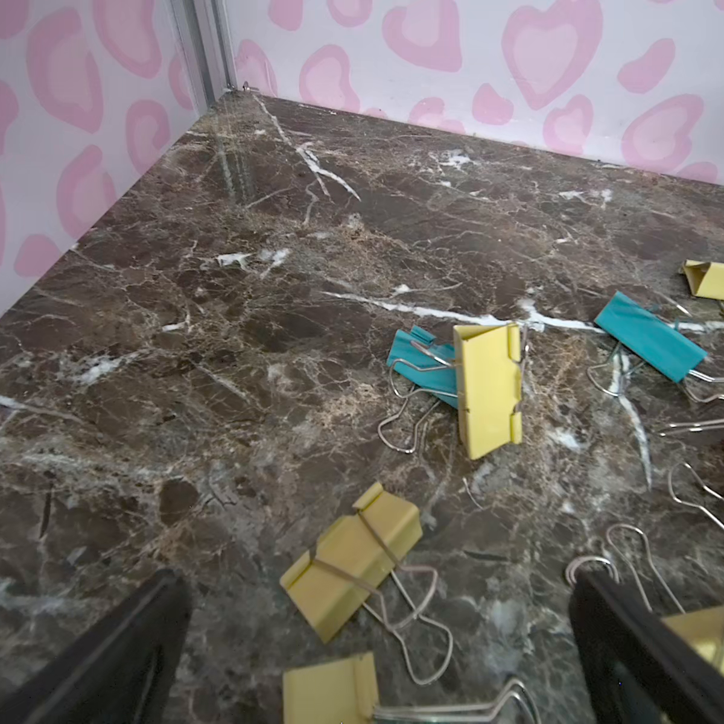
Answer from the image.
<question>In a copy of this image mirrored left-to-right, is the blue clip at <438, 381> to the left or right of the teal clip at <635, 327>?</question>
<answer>Right</answer>
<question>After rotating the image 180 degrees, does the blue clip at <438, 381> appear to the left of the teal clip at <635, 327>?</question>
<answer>No</answer>
